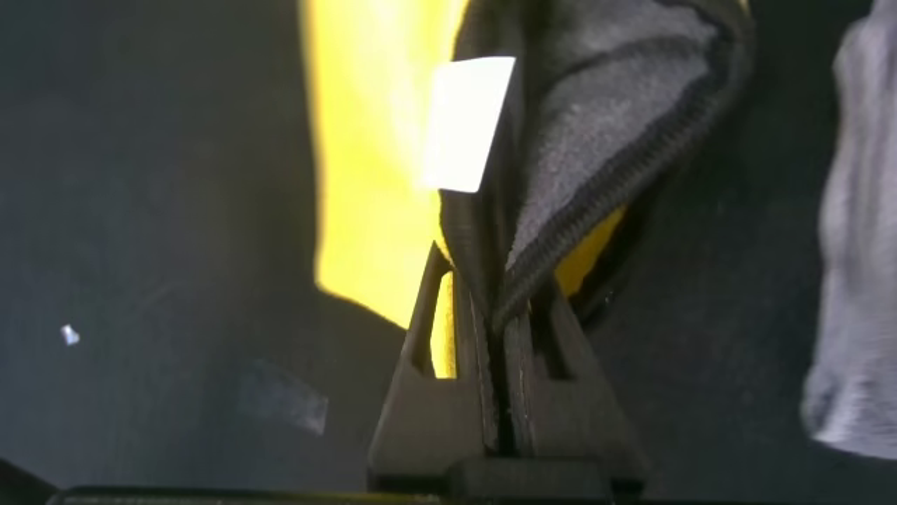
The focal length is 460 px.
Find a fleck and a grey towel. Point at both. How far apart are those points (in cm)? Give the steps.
Fleck: at (66, 330), depth: about 31.6 cm
Grey towel: at (851, 383), depth: about 14.5 cm
Difference in the image plane: about 39.7 cm
Depth difference = 31.6 - 14.5 = 17.1 cm
Straight-line distance = sqrt(difference in the image plane^2 + depth difference^2) = sqrt(39.7^2 + 17.1^2) = 43.2 cm
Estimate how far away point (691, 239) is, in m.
0.177
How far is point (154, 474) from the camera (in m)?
0.308
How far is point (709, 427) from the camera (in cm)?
18.5
